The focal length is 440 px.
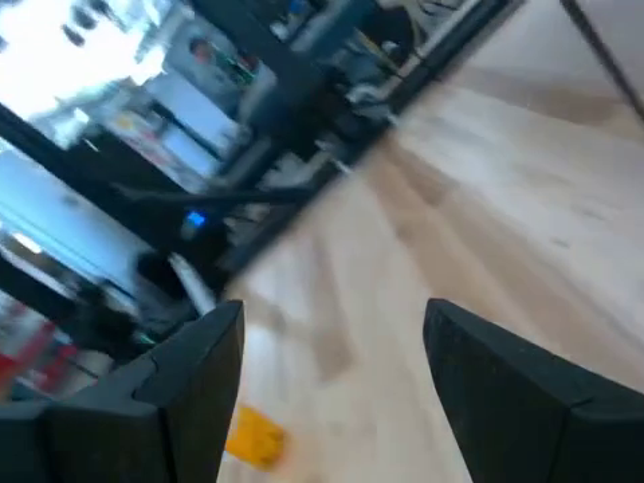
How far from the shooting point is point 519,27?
58.6 centimetres

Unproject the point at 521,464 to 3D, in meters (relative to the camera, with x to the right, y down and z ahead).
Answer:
(0.031, 0.035, 0.070)

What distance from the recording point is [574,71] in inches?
16.67

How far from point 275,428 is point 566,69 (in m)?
0.441

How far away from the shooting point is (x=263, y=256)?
0.789 meters

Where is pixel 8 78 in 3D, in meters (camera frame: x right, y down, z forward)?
(-2.564, -1.335, 3.385)

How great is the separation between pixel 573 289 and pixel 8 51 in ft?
14.355

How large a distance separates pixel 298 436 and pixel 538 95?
1.308 ft

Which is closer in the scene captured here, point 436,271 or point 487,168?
point 436,271

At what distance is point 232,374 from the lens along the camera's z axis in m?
0.092

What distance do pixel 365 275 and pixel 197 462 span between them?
0.407m

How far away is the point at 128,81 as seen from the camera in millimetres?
3525

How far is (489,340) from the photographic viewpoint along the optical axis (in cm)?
8.2

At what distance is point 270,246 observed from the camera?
0.802 metres

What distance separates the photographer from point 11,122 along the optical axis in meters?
0.697

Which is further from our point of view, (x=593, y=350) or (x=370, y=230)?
(x=370, y=230)

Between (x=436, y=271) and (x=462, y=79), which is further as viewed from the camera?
(x=462, y=79)

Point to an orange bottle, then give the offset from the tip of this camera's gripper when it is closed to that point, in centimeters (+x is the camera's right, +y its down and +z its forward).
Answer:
[255, 434], offset (-6.2, 14.9, 26.5)
